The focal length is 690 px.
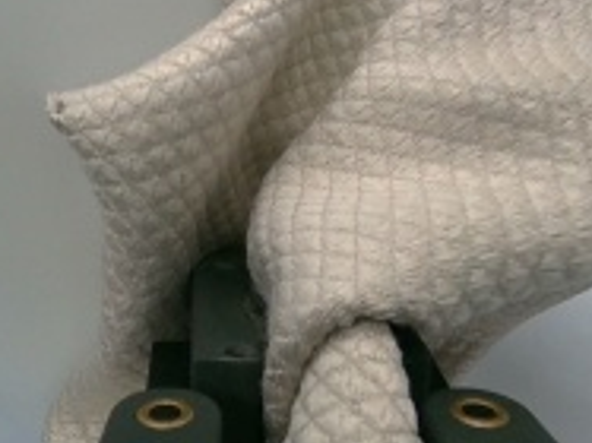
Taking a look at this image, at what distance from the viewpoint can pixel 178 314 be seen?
111 mm

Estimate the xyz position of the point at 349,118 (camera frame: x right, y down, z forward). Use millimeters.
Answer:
(7, -13, 93)

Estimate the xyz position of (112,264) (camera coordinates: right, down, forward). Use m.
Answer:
(-0.026, 0.006, 0.096)

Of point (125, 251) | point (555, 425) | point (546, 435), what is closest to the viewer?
point (546, 435)

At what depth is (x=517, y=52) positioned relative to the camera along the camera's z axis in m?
0.092

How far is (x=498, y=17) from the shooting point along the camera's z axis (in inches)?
3.66

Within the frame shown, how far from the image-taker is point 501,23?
0.305ft

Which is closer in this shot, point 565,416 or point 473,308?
point 473,308

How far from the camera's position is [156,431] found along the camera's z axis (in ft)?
0.228

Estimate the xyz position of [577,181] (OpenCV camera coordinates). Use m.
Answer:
(0.034, -0.005, 0.088)

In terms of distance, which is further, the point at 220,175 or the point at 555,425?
the point at 555,425

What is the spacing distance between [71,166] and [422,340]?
0.178 feet

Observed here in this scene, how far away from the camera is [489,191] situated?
8.8cm

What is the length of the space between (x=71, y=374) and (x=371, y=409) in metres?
0.067

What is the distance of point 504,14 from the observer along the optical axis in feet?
0.305

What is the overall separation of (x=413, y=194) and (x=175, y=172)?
0.099 feet

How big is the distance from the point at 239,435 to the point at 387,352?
21 mm

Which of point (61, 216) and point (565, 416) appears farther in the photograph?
point (565, 416)

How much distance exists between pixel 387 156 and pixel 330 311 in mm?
23

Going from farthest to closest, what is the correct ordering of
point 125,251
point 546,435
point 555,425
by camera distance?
1. point 555,425
2. point 125,251
3. point 546,435

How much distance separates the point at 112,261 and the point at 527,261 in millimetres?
54

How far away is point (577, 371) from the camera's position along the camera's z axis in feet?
0.460

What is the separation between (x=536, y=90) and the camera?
0.292 ft
